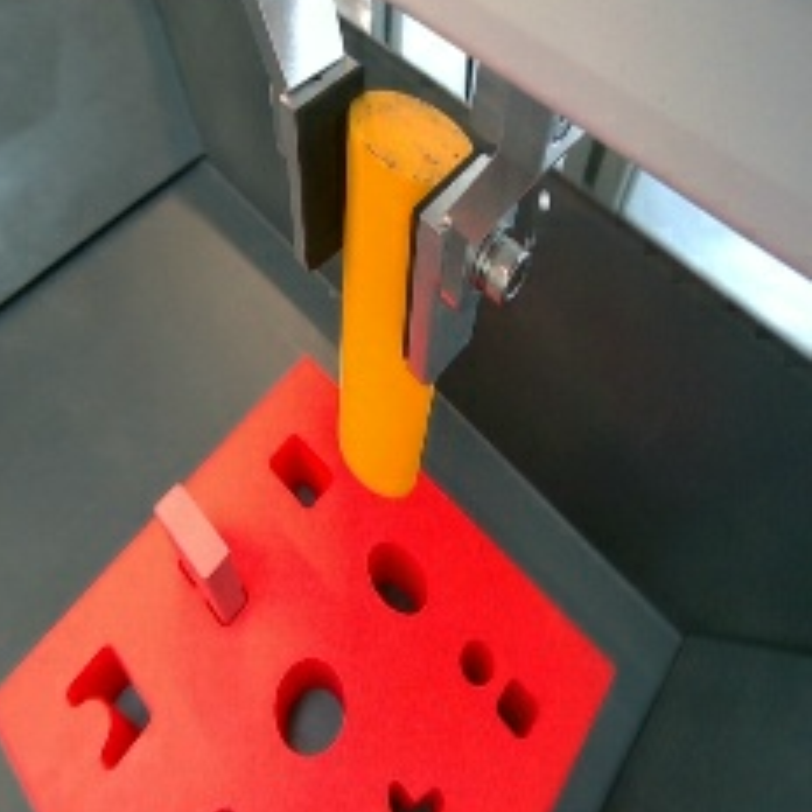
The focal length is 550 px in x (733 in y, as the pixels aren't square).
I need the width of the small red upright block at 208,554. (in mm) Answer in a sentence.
The width across the small red upright block at 208,554 works out to 23 millimeters.
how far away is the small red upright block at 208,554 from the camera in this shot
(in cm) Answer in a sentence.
The small red upright block at 208,554 lies at roughly 25.5 centimeters from the camera.
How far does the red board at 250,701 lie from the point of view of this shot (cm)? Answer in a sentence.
In camera coordinates, the red board at 250,701 has a depth of 27.6 centimeters.
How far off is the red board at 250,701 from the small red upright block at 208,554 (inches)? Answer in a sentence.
Going straight from the small red upright block at 208,554 to the red board at 250,701 covers 2.6 inches.
